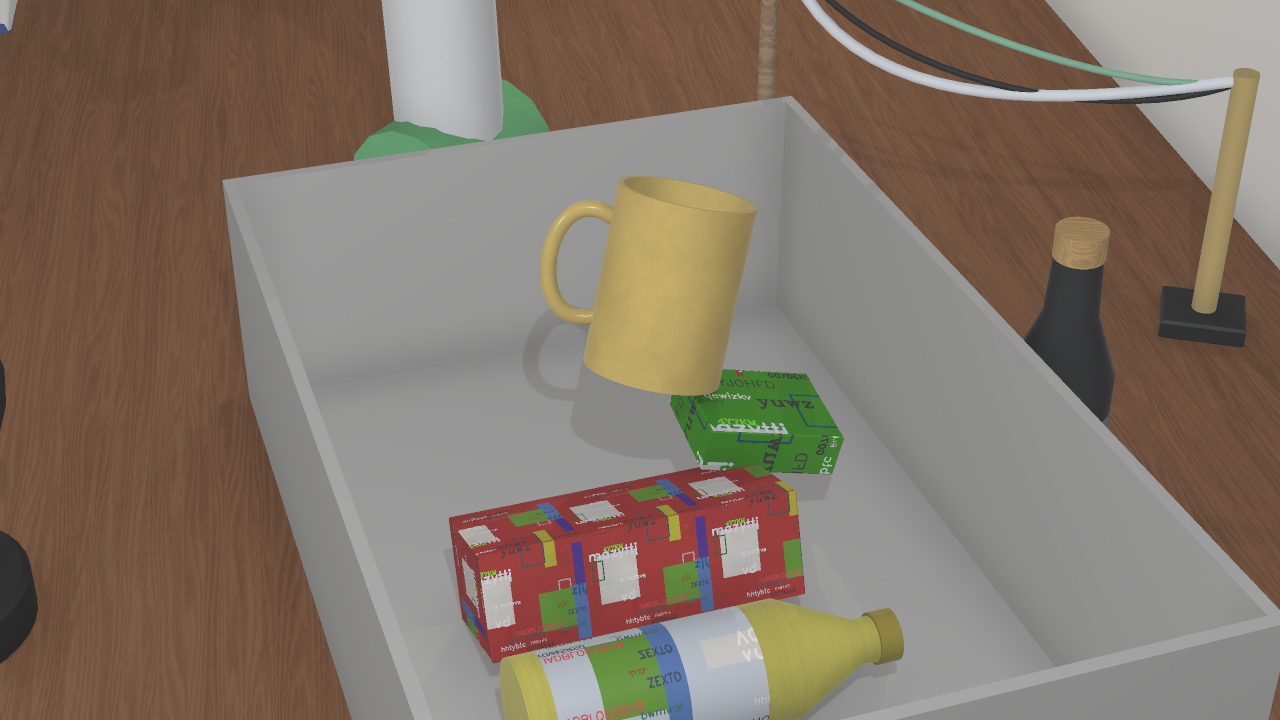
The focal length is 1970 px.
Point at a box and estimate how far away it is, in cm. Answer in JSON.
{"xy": [760, 424], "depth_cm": 118.7}
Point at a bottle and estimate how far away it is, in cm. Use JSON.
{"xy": [701, 666], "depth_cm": 104.4}
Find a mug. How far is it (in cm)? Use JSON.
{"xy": [659, 283], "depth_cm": 114.2}
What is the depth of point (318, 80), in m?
1.812
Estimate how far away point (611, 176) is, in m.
1.368
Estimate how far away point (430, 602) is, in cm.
118.4
